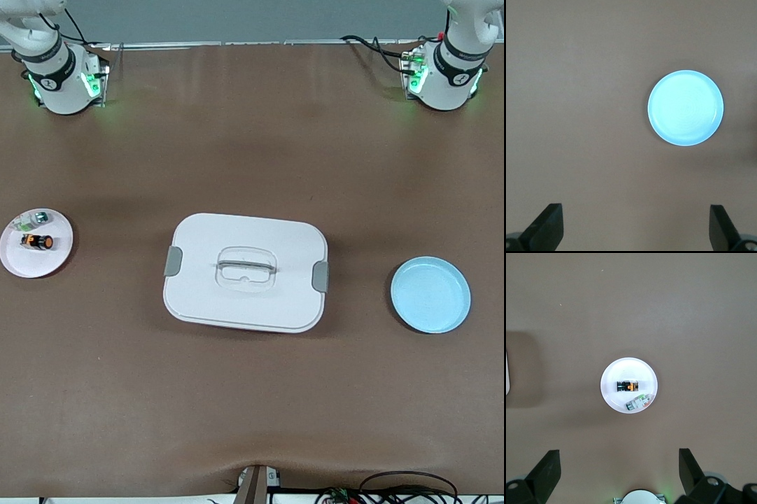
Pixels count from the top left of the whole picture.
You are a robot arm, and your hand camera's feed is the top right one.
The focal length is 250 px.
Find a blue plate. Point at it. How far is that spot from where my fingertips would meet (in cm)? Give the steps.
Where the fingertips would meet: at (635, 218), depth ≈ 16.4 cm
Blue plate: at (686, 107), depth ≈ 62.5 cm
Ahead = object depth - fingertip depth = 62.5 - 16.4 = 46.1 cm
Right of the fingertips ≈ 9.8 cm
Down from the fingertips ≈ -10.5 cm
Total distance = √(ahead² + right² + down²) = √(46.1² + 9.8² + (-10.5)²) = 48.3 cm
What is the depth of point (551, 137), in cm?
63.2
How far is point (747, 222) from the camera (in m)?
0.66
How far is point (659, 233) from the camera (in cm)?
66.3
